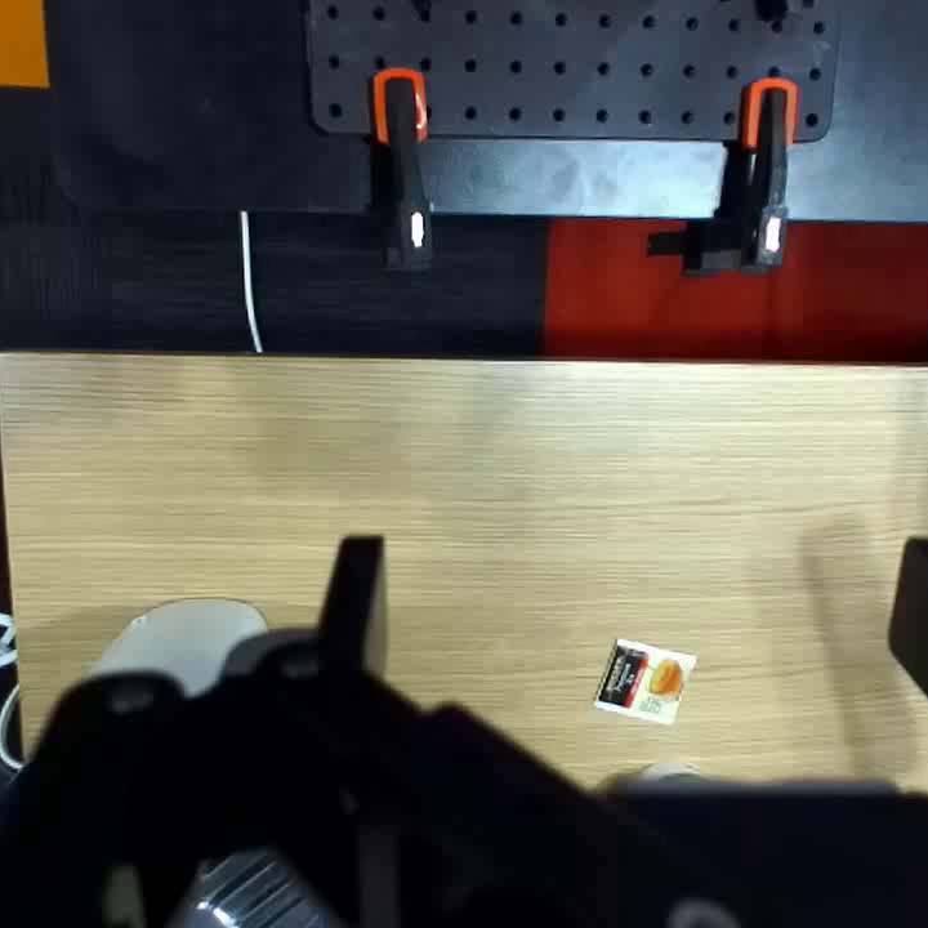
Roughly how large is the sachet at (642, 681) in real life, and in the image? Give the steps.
Physical size: about 6.4 cm
Endpoints: (605, 670), (682, 693)
Size in pixels = sqrt((682 - 605)^2 + (693 - 670)^2) = 80 px
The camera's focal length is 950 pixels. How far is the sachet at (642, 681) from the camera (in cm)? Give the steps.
Depth = focal length * physical size / size in pixels = 950 * 6.4 / 80 = 76.0 cm
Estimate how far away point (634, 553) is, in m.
0.691
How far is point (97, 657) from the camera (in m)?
0.655
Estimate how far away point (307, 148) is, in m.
0.606
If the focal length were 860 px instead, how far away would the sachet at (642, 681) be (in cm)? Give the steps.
Depth = focal length * physical size / size in pixels = 860 * 6.4 / 80 = 68.8 cm
